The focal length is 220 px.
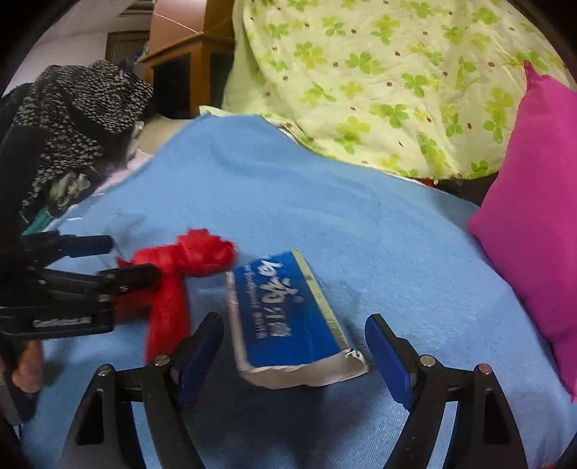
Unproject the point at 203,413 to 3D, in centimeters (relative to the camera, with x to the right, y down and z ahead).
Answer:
(-5.3, 9.6, 10.0)

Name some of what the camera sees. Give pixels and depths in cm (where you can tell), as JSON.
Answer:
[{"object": "magenta pillow", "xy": [533, 223]}, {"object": "blue toothpaste box", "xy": [289, 310], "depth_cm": 11.7}, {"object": "ribbon", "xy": [194, 256], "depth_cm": 16.8}]

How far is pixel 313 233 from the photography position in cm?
24.4

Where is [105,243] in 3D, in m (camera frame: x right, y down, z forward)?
(-0.183, -0.011, 0.161)

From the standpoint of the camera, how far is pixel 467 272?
0.678ft

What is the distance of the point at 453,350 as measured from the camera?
5.25 inches

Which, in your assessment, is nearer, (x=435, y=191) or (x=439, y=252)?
(x=439, y=252)

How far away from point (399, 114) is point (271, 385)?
757 millimetres

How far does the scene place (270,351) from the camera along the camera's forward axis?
0.326 feet

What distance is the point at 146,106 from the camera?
1.770 feet

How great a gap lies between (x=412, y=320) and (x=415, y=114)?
688mm

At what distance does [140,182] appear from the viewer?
0.361 meters

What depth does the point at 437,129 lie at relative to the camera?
20.07 inches

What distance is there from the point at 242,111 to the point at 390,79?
0.586m

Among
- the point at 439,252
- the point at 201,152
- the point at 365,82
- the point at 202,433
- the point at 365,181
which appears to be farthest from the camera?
the point at 365,82

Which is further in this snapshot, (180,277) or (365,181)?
(365,181)

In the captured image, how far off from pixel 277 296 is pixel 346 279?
0.282ft

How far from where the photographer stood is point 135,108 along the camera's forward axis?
19.48 inches
